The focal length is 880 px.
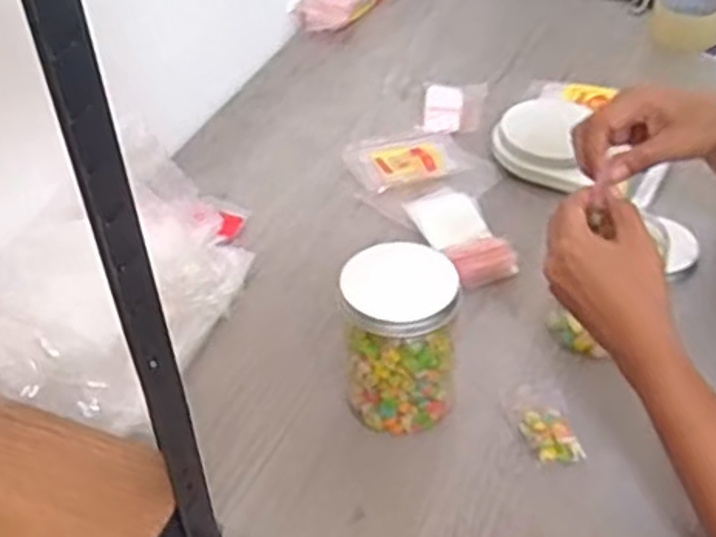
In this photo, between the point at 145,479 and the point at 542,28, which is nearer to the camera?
the point at 145,479

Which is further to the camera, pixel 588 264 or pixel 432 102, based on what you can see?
pixel 432 102

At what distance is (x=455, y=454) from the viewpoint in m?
0.706

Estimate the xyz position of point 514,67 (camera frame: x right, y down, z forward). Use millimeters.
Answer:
(209, -269, 1187)

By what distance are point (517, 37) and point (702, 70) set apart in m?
0.253

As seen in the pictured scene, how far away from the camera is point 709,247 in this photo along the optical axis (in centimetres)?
87.2

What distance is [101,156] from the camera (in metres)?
0.404

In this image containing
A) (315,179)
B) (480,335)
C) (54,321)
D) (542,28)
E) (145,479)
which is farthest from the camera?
(542,28)

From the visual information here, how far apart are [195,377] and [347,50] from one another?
2.153 feet

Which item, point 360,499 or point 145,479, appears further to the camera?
point 360,499

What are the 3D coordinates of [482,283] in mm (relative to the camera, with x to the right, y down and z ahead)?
(118, 14, 841)

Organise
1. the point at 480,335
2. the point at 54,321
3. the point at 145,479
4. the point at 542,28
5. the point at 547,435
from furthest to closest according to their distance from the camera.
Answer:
the point at 542,28, the point at 480,335, the point at 547,435, the point at 54,321, the point at 145,479

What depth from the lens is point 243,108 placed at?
1148 millimetres

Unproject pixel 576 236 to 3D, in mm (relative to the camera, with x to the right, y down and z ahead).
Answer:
(153, -22, 624)

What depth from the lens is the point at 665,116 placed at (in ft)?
2.232

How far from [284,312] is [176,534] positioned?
11.18 inches

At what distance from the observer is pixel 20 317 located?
25.23 inches

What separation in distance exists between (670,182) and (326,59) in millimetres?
525

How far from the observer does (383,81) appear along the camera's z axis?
1182 mm

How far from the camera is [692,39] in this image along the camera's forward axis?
1.234 meters

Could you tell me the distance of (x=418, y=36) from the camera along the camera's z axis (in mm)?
1279

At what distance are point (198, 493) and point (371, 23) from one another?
89.8cm

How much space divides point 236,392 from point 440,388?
0.588ft
